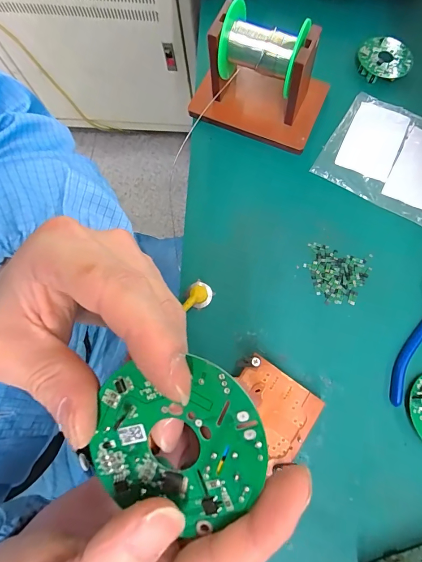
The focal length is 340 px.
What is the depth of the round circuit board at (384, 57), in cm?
40.7
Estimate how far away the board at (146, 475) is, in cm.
11.9
